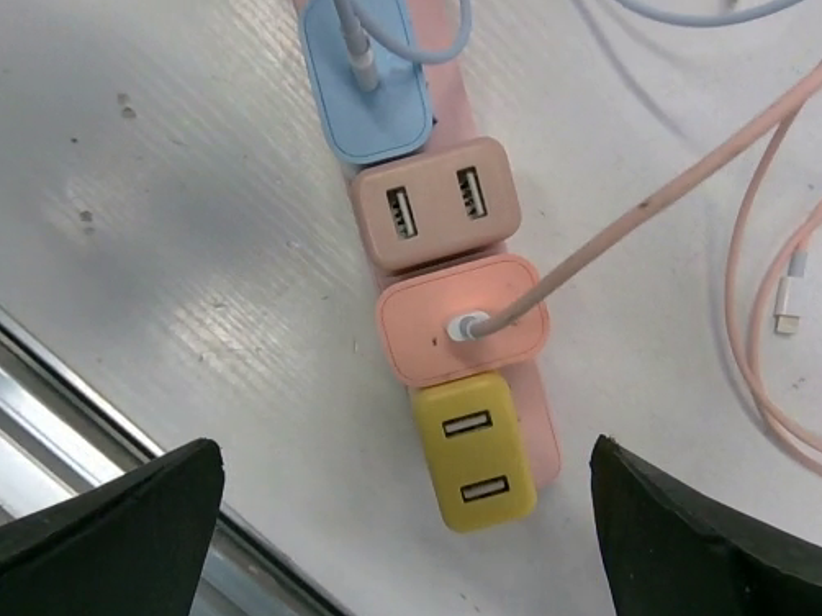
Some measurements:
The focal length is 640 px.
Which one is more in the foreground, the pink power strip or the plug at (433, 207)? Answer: The plug is closer.
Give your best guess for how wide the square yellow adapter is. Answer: Close to 2.5 centimetres.
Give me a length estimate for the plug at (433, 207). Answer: It's about 4.0 centimetres long.
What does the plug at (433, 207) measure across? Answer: About 2.6 centimetres.
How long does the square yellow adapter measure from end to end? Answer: 3.9 centimetres.
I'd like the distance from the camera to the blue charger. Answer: About 15.9 centimetres from the camera.
